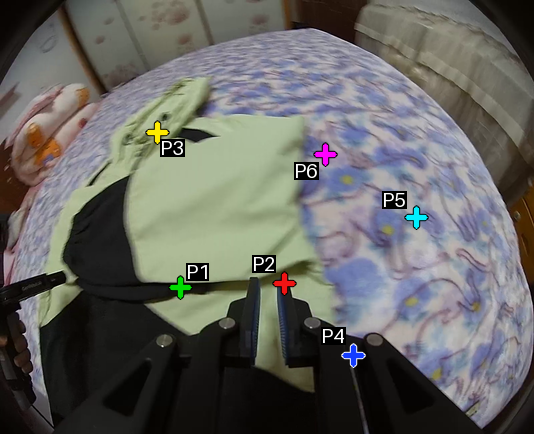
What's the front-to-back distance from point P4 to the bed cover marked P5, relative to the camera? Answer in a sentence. I'd say 12.3 cm.
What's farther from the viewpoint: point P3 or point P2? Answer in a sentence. Point P3 is the more distant one.
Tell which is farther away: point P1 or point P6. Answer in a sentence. Point P6 is farther.
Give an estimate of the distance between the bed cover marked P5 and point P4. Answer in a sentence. I get 19.4 cm.
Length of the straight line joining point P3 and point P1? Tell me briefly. Approximately 30.4 cm.
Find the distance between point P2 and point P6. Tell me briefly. Estimated: 18.9 cm.
